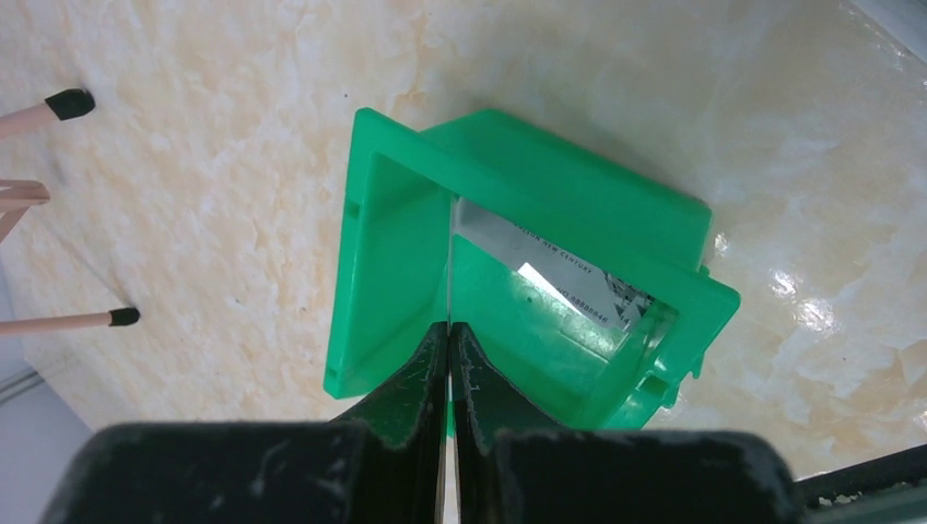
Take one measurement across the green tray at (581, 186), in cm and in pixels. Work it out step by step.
Physical size ~ 12.6 cm
Opposite edges: (342, 245), (736, 293)
Apparent size = sqrt((736 - 342)**2 + (293 - 245)**2) = 397 px
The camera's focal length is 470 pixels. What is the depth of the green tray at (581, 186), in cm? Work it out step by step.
Distance from the camera = focal length * physical size / apparent size = 470 * 12.6 / 397 = 14.9 cm
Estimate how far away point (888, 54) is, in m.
0.138
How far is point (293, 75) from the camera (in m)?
0.255
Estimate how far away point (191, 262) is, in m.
0.402
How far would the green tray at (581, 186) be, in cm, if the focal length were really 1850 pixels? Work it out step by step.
Distance from the camera = focal length * physical size / apparent size = 1850 * 12.6 / 397 = 58.7 cm
